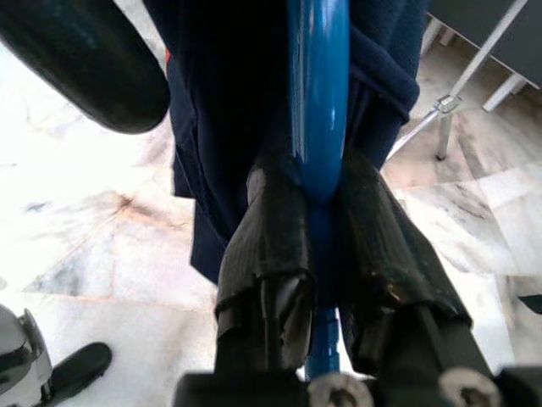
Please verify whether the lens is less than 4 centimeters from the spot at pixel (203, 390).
no
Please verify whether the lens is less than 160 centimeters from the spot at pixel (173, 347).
yes
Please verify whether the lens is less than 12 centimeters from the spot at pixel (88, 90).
yes
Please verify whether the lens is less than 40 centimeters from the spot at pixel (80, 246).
no
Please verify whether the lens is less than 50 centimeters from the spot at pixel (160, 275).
no
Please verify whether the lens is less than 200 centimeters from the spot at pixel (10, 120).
yes
